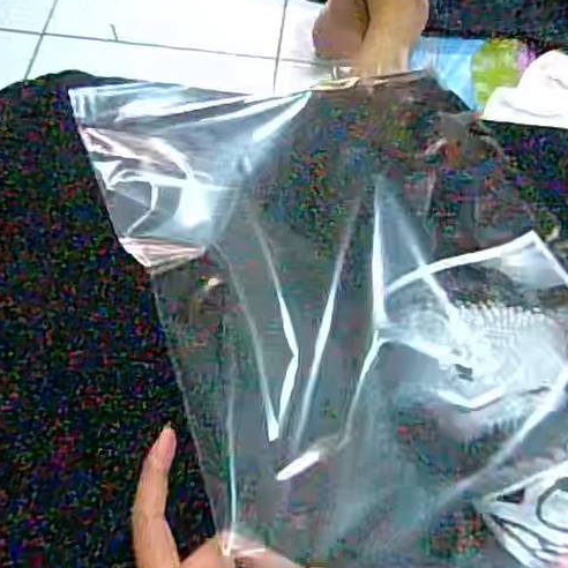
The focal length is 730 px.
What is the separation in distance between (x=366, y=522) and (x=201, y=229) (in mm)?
190

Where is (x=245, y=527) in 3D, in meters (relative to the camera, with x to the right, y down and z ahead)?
(-0.018, 0.116, 0.365)

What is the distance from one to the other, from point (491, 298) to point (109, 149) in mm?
248

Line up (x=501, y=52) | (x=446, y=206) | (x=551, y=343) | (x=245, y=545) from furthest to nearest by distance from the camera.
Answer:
(x=501, y=52)
(x=446, y=206)
(x=551, y=343)
(x=245, y=545)

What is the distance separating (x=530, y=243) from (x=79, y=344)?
0.271 meters

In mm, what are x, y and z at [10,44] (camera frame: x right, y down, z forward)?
(-368, -323, 965)

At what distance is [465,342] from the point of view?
0.407 meters

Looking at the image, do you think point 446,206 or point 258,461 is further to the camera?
point 446,206

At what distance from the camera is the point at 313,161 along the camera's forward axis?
1.515ft

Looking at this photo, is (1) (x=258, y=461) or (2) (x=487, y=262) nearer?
(1) (x=258, y=461)

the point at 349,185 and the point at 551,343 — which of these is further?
the point at 349,185

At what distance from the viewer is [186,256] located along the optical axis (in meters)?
0.439

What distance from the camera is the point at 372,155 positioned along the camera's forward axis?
0.458m

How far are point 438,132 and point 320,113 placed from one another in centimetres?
7.9

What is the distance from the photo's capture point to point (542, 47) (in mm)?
939

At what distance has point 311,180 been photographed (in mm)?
458

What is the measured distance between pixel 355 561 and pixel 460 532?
0.179ft

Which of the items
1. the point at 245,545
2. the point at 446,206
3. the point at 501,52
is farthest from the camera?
the point at 501,52

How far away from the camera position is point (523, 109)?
0.865 m

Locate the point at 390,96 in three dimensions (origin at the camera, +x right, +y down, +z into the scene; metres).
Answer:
(0.071, -0.125, 0.478)

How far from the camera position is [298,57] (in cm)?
92.8

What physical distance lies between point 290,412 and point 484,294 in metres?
0.131

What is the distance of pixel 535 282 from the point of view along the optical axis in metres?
0.429
